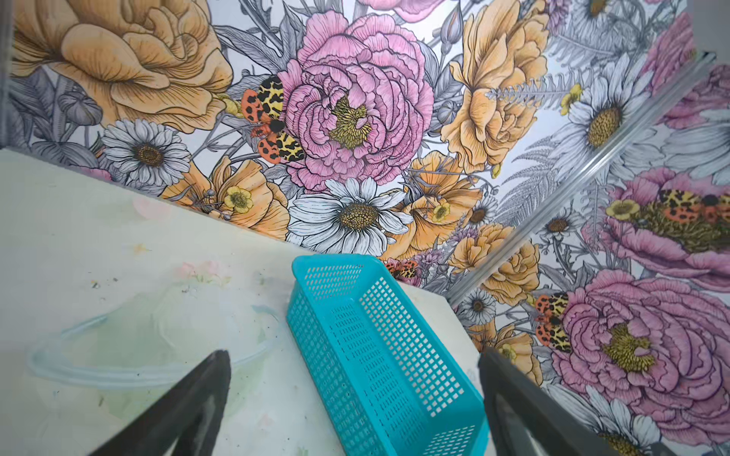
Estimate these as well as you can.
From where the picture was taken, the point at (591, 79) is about 0.646 m away.
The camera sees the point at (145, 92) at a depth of 0.419 m.
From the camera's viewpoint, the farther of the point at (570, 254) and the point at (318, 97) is the point at (570, 254).
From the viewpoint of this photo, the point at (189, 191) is 0.527 m away.
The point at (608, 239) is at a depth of 0.716 m.
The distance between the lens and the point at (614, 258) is 0.693 m.
